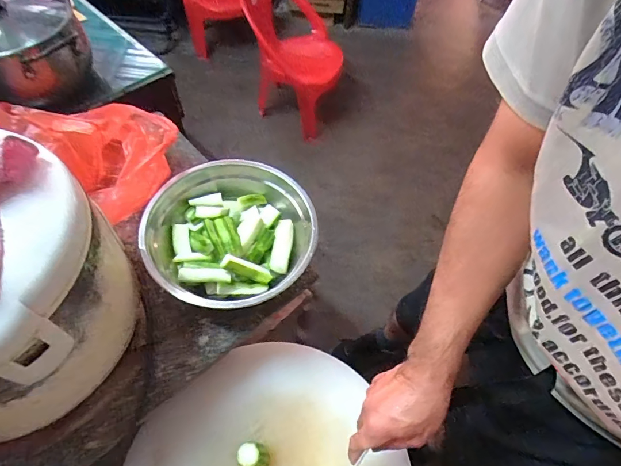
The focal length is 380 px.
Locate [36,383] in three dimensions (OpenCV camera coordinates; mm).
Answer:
(-244, 134, 339)

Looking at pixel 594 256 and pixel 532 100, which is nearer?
pixel 594 256

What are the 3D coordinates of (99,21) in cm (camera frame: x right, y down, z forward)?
(-46.9, -47.1, 84.8)

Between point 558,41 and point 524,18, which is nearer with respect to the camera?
point 558,41

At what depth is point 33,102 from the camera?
0.68 meters

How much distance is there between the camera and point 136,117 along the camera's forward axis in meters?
0.60

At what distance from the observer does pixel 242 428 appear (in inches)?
20.79

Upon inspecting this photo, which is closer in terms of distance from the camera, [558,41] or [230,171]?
[558,41]

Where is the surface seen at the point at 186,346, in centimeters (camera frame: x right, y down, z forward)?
(-16.4, 14.9, 50.1)

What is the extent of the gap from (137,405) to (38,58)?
53.6 centimetres

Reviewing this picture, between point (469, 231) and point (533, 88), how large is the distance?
0.14 meters

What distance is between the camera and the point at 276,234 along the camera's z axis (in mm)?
556

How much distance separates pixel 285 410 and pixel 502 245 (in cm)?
37.2

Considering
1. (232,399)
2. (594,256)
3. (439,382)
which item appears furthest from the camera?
(232,399)

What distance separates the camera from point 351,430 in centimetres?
52.9

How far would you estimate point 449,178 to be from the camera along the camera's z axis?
1.79 m

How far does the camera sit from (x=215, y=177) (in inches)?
23.02

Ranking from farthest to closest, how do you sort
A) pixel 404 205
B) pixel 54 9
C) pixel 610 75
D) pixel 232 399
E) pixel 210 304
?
pixel 404 205 → pixel 54 9 → pixel 232 399 → pixel 210 304 → pixel 610 75

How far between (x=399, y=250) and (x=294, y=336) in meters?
0.60

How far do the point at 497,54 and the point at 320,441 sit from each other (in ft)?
1.64

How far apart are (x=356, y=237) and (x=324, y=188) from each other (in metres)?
0.37

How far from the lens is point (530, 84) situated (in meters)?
0.29

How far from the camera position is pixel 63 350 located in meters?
0.34
